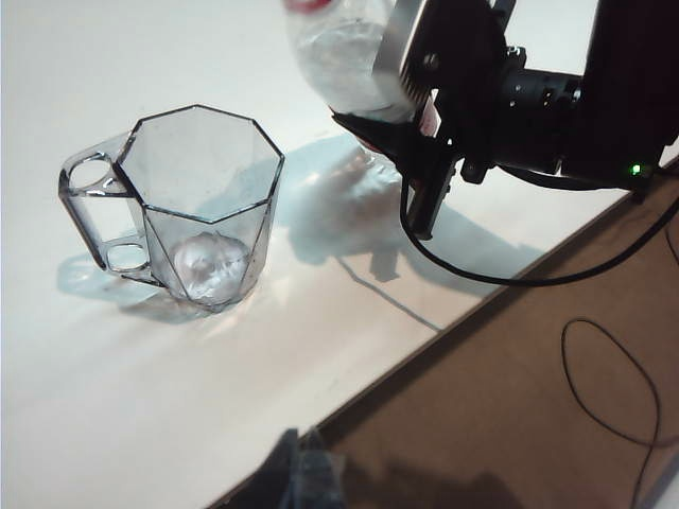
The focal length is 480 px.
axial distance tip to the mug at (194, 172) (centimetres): 20
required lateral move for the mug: left
